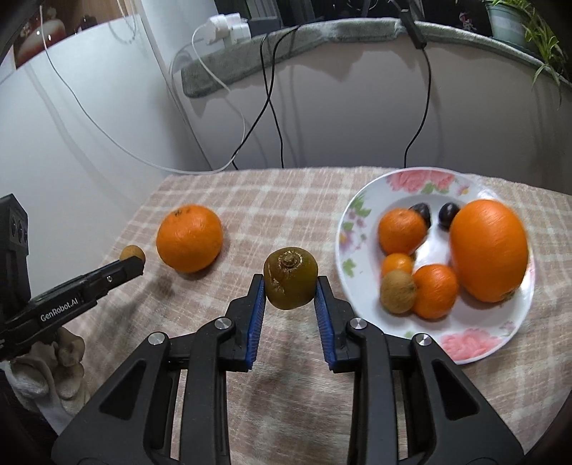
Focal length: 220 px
Prompt: What's the 3D distance the medium mandarin at [402, 230] to the tan-brown round fruit at [397, 292], in millimeters?
Response: ~52 mm.

Prompt: What's the 3D distance pixel [403, 225] to pixel [314, 324], in millimeters?
Response: ~99 mm.

Prompt: What's the 3D distance pixel [141, 122] to pixel [297, 360], in millimeters?
Response: ~471 mm.

Prompt: What's the 3D distance pixel [373, 169] to pixel [474, 244], in millimeters?
Response: ~178 mm.

Prompt: Tell which is farther away: the tan-brown round fruit at [397, 292] or the medium mandarin at [402, 230].
Response: The medium mandarin.

Prompt: At what distance from the camera does pixel [314, 324] appear, in millimeters?
Response: ~153 mm.

Prompt: Is pixel [141, 122] or pixel [191, 257] the nearer one?
Response: Pixel [191, 257].

Prompt: How far back from the lens is pixel [297, 360], in millimeters?
Response: ~137 mm.

